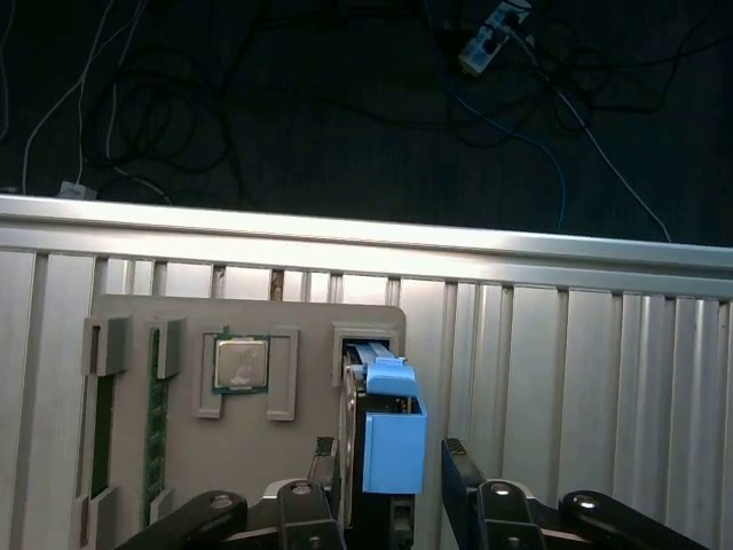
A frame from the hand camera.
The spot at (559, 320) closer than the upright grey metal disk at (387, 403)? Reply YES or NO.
NO
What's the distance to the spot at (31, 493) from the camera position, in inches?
Around 11.7 inches
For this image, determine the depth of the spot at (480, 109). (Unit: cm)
Around 117.2 centimeters
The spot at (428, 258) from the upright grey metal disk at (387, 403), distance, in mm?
Around 175 millimeters
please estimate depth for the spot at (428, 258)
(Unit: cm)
Around 31.6 centimeters
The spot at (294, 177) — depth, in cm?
Around 114.8 centimeters
